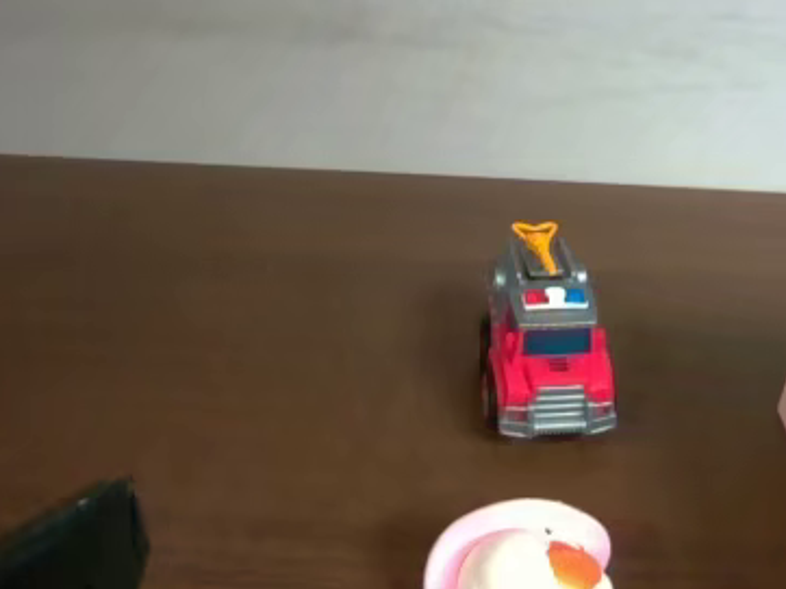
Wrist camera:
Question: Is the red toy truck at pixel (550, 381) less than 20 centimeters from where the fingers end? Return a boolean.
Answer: False

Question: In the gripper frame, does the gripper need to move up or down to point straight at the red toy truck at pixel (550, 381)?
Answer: Down

